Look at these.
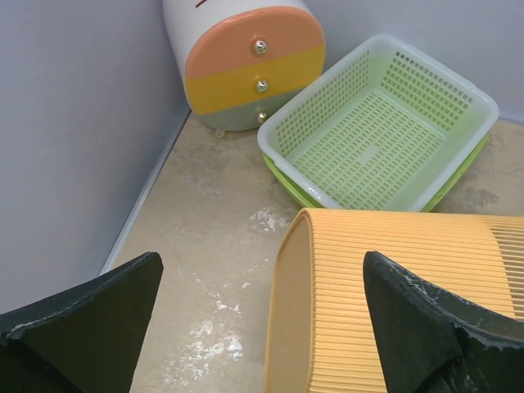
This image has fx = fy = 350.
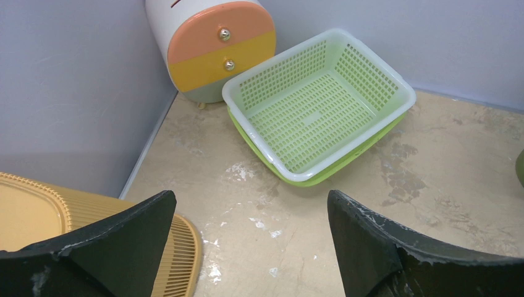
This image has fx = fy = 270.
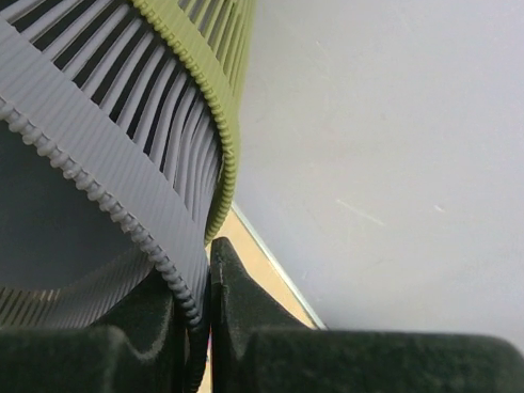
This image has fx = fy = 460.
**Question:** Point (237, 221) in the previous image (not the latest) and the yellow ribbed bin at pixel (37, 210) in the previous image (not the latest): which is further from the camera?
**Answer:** Point (237, 221) in the previous image (not the latest)

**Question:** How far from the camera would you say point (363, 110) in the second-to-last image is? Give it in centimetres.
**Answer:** 65.7 cm

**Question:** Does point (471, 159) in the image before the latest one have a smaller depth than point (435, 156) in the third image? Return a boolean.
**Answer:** False

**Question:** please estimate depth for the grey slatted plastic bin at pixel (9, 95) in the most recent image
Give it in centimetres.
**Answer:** 7.3 cm

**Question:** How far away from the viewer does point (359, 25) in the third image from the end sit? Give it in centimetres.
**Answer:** 64.2 cm

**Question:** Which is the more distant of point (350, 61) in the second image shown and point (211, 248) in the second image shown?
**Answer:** Point (350, 61) in the second image shown

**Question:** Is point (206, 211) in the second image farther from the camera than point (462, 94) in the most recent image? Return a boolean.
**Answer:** True

